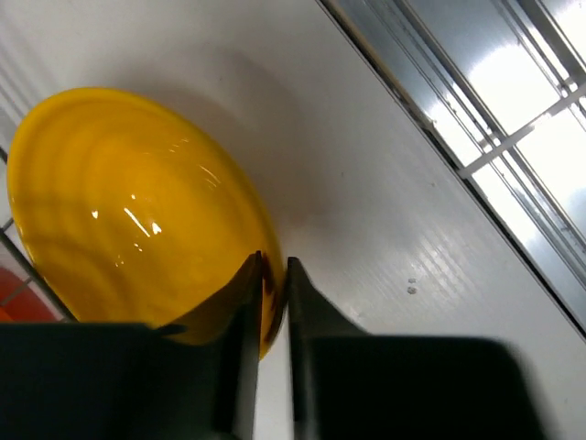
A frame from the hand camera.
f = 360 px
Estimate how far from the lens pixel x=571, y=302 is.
approximately 5.8 in
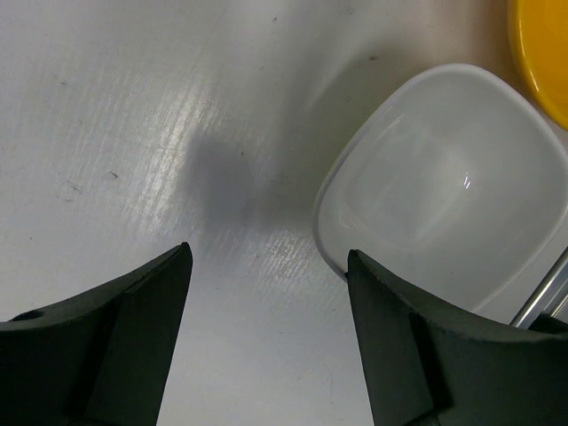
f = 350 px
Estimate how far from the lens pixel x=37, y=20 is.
approximately 5.9 in
